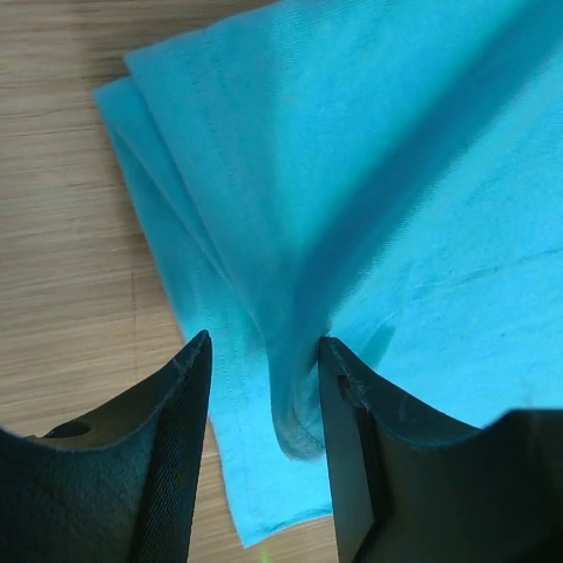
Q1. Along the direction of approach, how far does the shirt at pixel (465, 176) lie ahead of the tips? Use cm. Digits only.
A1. 4.0

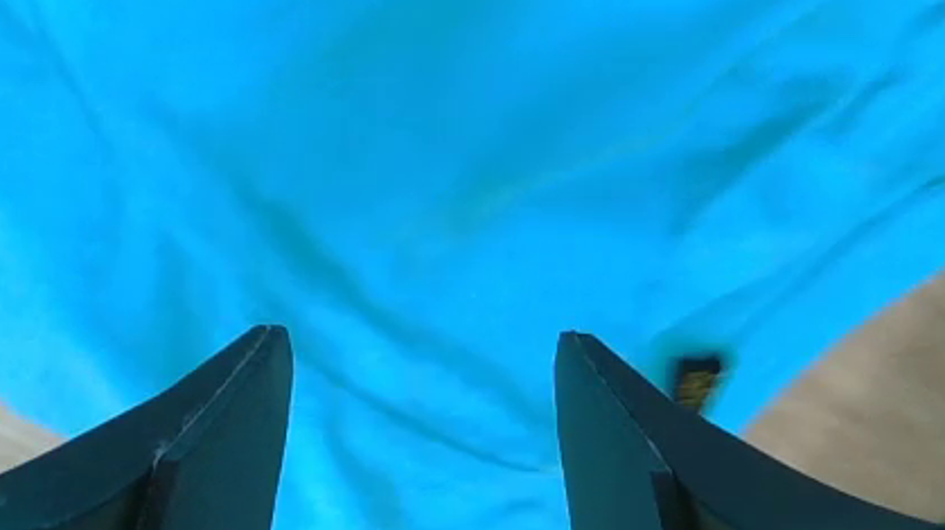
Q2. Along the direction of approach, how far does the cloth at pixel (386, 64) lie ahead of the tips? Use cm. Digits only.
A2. 7.1

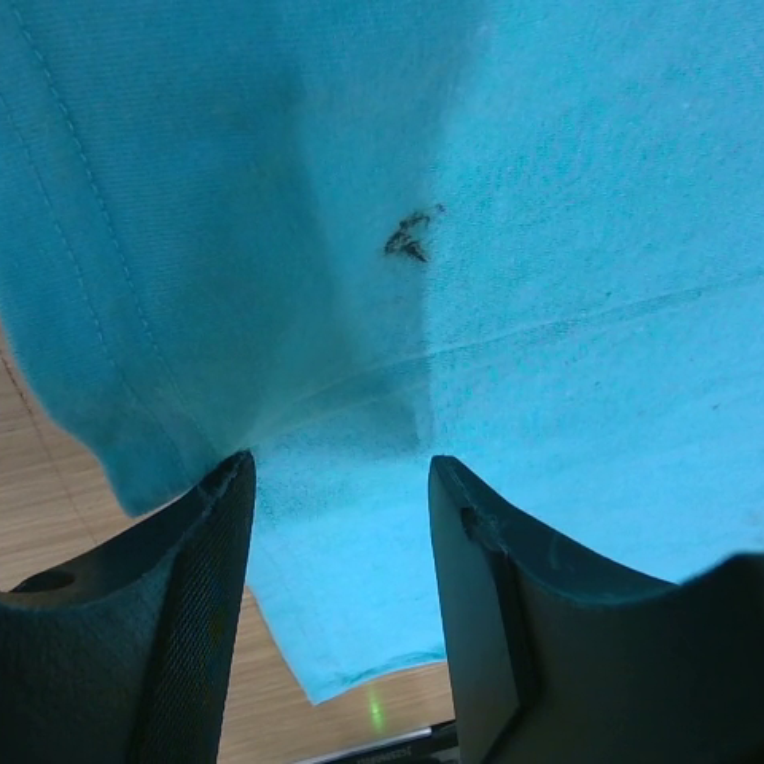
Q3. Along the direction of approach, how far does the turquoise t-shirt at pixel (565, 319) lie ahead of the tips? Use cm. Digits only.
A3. 1.7

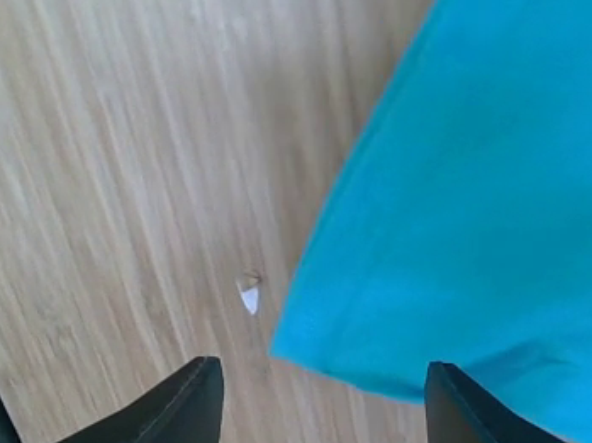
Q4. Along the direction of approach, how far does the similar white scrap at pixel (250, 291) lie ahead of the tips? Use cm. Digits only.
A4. 4.9

